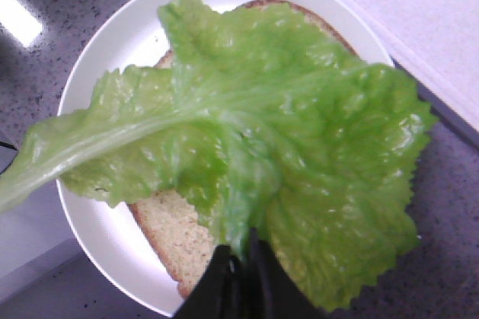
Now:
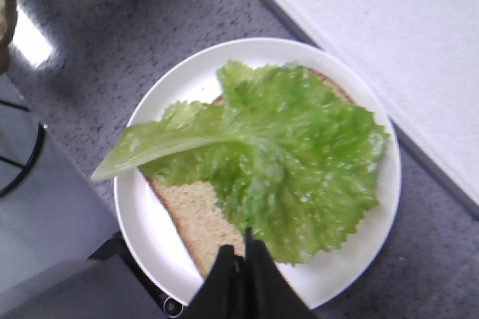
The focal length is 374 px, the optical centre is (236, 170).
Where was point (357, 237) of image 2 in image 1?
hidden
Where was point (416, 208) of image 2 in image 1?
[437, 173]
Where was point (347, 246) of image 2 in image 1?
hidden
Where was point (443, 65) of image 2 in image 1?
out of view
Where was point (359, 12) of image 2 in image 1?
out of view
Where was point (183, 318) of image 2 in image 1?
on the gripper
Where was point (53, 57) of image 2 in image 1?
out of view
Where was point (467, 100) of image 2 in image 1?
out of view
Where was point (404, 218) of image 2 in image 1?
[422, 185]
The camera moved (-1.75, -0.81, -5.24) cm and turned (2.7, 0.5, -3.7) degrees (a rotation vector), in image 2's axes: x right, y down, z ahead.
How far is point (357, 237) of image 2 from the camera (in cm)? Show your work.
Match in image 1: hidden, so can't triangulate
Depth ≈ 23.6 cm
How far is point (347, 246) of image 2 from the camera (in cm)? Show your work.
Match in image 1: hidden, so can't triangulate
Depth ≈ 23.7 cm
